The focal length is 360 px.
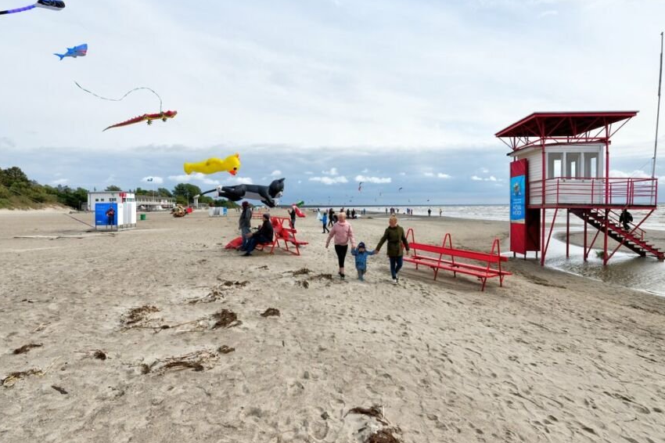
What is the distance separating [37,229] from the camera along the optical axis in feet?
82.3

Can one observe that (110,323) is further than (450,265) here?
No

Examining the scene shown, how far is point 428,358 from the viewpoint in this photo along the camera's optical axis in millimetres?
4801

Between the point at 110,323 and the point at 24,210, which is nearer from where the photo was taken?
the point at 110,323

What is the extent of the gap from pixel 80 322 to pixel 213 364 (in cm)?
271

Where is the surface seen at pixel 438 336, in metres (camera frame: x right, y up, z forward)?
(1.64, -1.78, 5.59)

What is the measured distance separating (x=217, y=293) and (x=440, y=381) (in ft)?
15.7

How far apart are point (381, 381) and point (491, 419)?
1164mm

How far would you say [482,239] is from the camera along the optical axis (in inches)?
1012

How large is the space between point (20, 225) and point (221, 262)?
3020 centimetres

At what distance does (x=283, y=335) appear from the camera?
5345 millimetres

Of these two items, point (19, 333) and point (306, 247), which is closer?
point (19, 333)

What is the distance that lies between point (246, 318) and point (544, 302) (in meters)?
6.68

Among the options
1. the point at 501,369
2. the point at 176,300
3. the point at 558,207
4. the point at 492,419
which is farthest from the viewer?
the point at 558,207

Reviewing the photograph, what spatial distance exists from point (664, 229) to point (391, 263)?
123 ft

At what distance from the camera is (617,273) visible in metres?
13.2

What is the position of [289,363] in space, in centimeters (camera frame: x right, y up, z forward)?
(-52, -173, 450)

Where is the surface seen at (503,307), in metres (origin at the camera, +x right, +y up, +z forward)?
(3.64, -1.82, 7.64)

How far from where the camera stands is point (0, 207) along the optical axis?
209 feet

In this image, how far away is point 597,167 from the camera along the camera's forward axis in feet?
48.8

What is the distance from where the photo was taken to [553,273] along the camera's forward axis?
1312 cm

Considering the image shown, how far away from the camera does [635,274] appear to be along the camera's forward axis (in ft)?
42.7

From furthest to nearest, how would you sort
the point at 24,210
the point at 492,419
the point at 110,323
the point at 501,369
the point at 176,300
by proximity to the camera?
the point at 24,210 > the point at 176,300 > the point at 110,323 > the point at 501,369 > the point at 492,419
